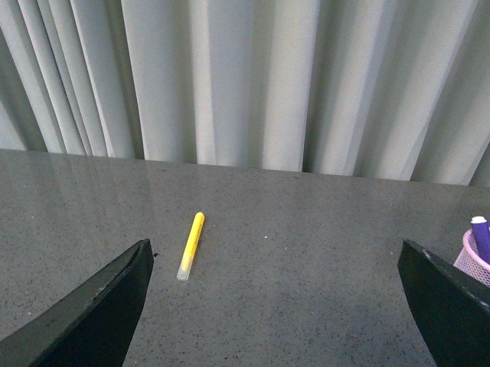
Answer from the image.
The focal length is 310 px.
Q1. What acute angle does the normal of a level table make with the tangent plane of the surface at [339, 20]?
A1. 6°

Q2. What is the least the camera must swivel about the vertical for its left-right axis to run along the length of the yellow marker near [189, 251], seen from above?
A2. 85°

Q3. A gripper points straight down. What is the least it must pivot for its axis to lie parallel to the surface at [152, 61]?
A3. 3°

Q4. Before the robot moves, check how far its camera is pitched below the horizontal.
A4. 30°

